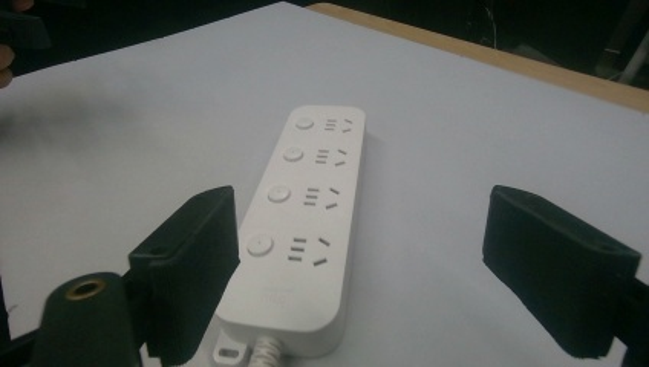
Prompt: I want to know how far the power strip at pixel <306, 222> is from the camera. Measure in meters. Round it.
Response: About 0.20 m.

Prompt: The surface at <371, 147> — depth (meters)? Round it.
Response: 0.31 m or so.

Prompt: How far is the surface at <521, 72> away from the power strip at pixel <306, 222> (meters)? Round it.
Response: My estimate is 0.37 m.

